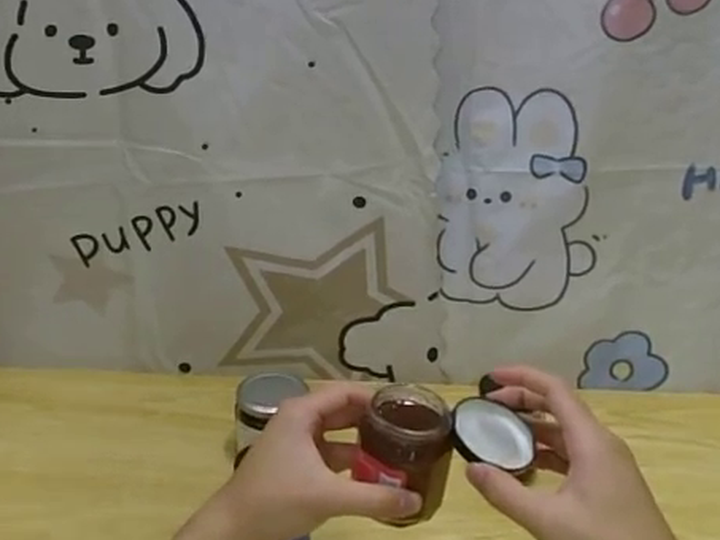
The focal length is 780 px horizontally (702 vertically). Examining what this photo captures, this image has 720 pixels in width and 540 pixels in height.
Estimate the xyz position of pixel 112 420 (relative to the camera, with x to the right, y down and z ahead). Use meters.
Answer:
(-0.241, 0.161, 0.776)

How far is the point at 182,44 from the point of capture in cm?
70.4

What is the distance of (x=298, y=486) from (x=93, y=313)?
16.85 inches

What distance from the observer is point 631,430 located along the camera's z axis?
0.821 meters

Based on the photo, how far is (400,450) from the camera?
0.494 m

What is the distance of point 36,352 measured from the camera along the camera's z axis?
842 mm

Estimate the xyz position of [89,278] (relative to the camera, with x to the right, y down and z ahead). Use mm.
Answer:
(-284, 10, 812)

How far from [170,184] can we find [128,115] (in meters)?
0.087

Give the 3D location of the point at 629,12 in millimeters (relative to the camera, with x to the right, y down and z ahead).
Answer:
(246, -261, 704)

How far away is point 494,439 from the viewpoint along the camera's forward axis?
52.2 cm

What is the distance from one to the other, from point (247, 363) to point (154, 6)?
0.419 metres

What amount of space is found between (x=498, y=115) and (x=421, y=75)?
0.087m

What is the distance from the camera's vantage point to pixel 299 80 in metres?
0.725

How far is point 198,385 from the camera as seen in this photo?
0.843 meters

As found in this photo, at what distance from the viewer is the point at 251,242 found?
0.787 meters

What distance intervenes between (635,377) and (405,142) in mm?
371

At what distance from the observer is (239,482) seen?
0.494 m
